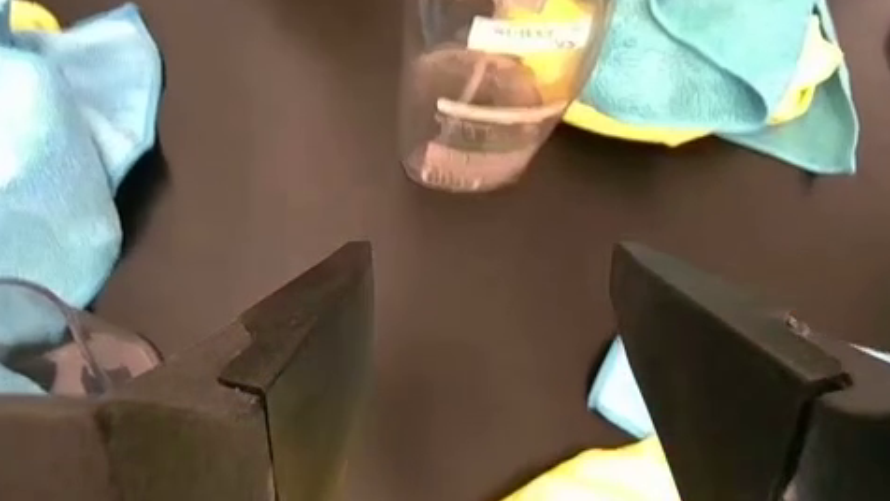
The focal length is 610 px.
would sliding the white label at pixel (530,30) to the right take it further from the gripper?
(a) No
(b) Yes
b
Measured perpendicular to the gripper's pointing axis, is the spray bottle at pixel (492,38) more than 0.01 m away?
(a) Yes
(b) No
a
